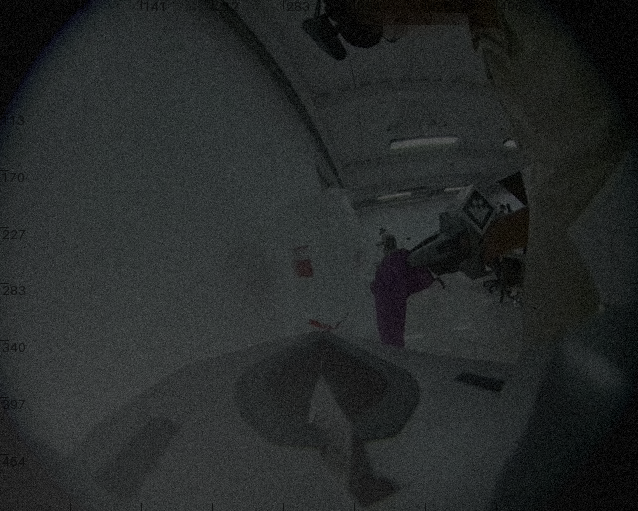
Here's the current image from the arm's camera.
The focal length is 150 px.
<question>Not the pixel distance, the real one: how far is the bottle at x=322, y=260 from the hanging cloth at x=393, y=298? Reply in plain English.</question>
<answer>The estimated distance from the hanging cloth at x=393, y=298 to the bottle at x=322, y=260 is 28.9 centimetres.</answer>
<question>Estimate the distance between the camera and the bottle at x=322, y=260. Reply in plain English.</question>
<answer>The bottle at x=322, y=260 sits 51.2 centimetres from the camera.</answer>
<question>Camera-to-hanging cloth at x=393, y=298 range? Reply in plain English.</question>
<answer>Seen from the camera, the hanging cloth at x=393, y=298 lies at a depth of 26.3 centimetres.</answer>
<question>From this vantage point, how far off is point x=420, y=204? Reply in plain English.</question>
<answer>Point x=420, y=204 sits 466.8 centimetres from the camera.</answer>
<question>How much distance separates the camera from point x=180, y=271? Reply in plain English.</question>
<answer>Point x=180, y=271 is at a depth of 28.2 centimetres.</answer>
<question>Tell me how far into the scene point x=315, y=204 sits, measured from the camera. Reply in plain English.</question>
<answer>The z-distance from the camera to point x=315, y=204 is 52.4 centimetres.</answer>
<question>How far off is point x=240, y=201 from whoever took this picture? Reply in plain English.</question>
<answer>The depth of point x=240, y=201 is 50.5 centimetres.</answer>
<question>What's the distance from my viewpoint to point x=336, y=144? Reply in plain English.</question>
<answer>The camera's distance to point x=336, y=144 comes out to 227.1 centimetres.</answer>
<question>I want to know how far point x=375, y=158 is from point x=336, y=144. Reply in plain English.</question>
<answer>The actual distance between point x=375, y=158 and point x=336, y=144 is close to 97.2 centimetres.</answer>
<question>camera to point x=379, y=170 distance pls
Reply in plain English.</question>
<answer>In this image, the depth of point x=379, y=170 is roughly 296.3 centimetres.</answer>
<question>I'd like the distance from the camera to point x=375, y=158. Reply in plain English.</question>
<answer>The camera's distance to point x=375, y=158 comes out to 271.1 centimetres.</answer>
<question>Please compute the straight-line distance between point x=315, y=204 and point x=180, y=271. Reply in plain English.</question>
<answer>The real-world distance between point x=315, y=204 and point x=180, y=271 is approximately 45.7 centimetres.</answer>
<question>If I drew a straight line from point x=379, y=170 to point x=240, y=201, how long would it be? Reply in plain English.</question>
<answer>Between point x=379, y=170 and point x=240, y=201, the distance is 339.8 centimetres.</answer>
